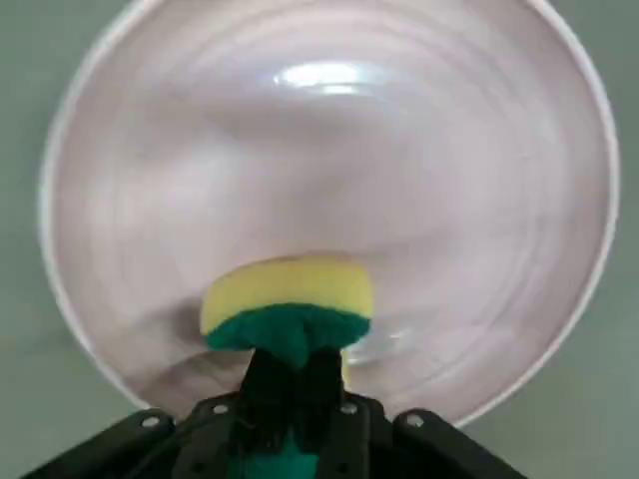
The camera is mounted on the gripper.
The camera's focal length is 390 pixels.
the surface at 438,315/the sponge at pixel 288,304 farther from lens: The surface at 438,315
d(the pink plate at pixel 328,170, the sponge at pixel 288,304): 2.1 inches
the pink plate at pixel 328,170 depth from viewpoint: 5.7 inches
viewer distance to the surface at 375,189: 5.9 inches
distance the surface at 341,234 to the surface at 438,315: 2.4 inches
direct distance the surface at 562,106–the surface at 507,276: 2.8 inches
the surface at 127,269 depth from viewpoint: 5.8 inches
